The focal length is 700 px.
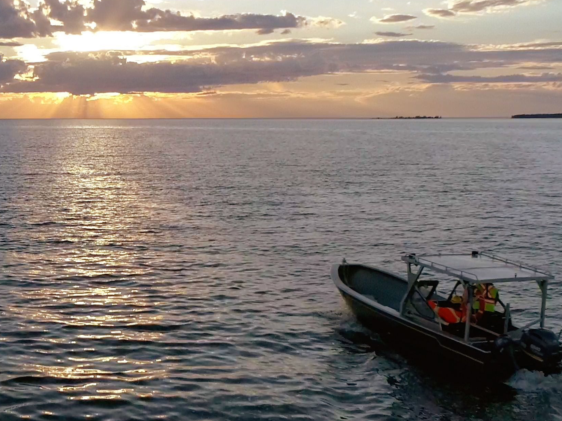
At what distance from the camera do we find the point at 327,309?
30070mm

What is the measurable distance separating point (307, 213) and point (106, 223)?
53.6 ft

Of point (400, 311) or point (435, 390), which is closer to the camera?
point (435, 390)

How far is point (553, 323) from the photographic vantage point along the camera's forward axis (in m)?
29.5

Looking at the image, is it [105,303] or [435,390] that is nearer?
[435,390]

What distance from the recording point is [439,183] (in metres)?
85.8

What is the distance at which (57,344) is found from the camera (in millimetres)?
22642

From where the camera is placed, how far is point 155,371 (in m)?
21.0

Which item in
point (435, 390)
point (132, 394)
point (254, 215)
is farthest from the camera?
point (254, 215)

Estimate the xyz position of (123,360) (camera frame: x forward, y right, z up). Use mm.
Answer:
(21752, -5039, -4846)

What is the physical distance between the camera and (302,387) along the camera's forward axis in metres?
21.0

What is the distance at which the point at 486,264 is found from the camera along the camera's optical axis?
83.4 ft

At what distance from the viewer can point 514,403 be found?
2182 centimetres

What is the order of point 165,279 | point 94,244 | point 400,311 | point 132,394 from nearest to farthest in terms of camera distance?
point 132,394
point 400,311
point 165,279
point 94,244

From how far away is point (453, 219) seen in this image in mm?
56225

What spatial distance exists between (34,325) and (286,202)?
137 feet

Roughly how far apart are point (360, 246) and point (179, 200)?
86.3ft

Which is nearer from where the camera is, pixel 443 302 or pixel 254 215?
pixel 443 302

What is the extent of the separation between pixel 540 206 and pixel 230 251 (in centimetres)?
3513

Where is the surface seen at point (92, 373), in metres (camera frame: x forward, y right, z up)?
(20.36, -5.71, -4.98)

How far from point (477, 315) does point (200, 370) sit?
9321 millimetres

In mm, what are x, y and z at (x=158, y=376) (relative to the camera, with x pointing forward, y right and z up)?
(20591, -3691, -5047)

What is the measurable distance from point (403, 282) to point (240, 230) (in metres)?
19.2
